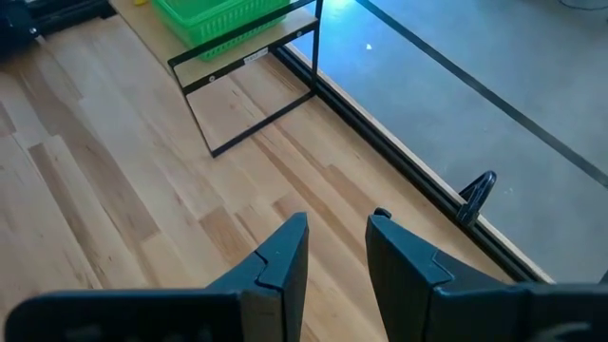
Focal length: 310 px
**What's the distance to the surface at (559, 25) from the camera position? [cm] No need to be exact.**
209

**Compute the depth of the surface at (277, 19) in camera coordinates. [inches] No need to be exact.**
15

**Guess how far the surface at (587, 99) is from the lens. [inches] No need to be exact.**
70

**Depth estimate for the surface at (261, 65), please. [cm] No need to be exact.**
56

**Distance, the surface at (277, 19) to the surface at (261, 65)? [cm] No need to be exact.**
20

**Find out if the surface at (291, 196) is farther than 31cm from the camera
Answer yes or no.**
Yes.

